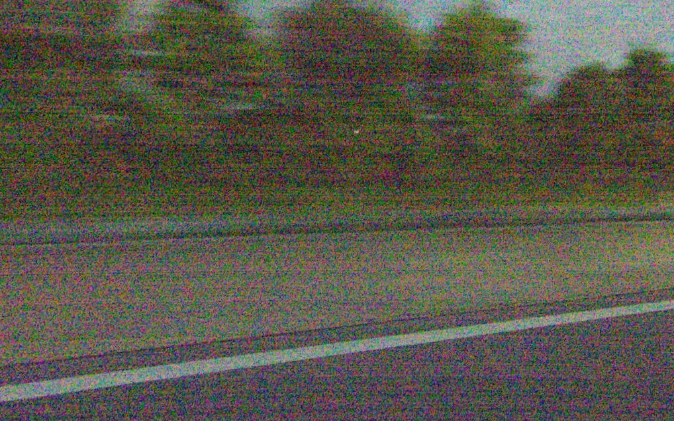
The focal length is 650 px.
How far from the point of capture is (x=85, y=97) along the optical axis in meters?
27.7

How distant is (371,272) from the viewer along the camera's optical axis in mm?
6284

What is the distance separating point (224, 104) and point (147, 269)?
27.2 m

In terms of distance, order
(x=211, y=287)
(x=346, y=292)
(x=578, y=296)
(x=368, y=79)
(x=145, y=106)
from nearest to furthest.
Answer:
1. (x=211, y=287)
2. (x=346, y=292)
3. (x=578, y=296)
4. (x=145, y=106)
5. (x=368, y=79)

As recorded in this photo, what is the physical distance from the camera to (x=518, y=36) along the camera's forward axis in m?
35.0

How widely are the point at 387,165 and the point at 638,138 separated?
1823 centimetres

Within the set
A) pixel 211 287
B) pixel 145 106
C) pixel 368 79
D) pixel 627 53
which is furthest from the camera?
pixel 627 53

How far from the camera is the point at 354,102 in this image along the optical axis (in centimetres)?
3182

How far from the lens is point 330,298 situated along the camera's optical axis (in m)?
6.08

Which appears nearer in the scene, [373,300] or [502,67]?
[373,300]

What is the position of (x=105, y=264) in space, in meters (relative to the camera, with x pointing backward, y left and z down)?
(-5.40, 1.78, 0.39)

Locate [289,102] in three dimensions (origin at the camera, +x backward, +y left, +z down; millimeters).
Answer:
(-30466, 2118, -4781)

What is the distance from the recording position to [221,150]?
30.3 m

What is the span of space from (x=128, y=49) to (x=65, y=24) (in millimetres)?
4235

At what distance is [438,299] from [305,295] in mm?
1390

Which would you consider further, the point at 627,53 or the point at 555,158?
the point at 627,53

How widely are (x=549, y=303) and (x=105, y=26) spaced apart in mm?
23815

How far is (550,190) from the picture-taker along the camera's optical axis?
1451 inches

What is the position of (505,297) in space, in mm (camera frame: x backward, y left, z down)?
(-6736, -1773, 880)

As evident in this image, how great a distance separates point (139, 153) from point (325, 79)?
8.97 m

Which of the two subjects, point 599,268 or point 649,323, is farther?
point 599,268

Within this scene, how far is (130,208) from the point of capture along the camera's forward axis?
2746cm

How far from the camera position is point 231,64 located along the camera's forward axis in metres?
28.5
